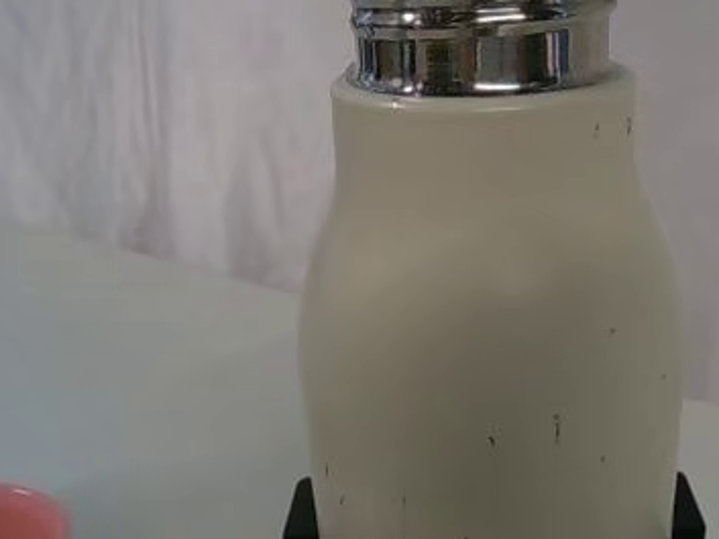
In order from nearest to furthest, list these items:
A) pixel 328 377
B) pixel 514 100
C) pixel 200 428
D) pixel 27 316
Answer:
pixel 514 100 → pixel 328 377 → pixel 200 428 → pixel 27 316

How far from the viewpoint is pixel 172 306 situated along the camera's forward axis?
0.602 meters

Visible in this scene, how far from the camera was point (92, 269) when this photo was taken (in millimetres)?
679

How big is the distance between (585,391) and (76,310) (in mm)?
528

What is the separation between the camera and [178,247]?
0.742m

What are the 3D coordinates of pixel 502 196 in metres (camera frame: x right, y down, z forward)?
(0.021, -0.011, 0.116)

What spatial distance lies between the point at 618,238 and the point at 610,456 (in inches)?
1.47

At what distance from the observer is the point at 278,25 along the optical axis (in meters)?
0.608

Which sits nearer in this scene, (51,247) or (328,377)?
(328,377)

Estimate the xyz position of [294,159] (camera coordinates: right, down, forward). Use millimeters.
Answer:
(-50, -86, 635)

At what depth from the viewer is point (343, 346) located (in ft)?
0.432

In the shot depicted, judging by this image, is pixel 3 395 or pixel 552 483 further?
pixel 3 395

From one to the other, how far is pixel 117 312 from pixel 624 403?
510mm

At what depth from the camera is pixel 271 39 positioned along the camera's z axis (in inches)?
24.20

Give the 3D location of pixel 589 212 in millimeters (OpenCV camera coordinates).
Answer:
(35, -9, 118)

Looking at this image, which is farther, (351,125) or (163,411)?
(163,411)

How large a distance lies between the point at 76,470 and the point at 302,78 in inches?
12.88

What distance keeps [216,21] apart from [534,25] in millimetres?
572

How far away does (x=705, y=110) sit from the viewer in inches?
17.31

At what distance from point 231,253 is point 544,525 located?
592 mm

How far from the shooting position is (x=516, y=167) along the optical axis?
0.114 meters

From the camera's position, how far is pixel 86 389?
48.2 cm

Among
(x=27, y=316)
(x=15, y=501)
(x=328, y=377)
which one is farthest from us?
(x=27, y=316)
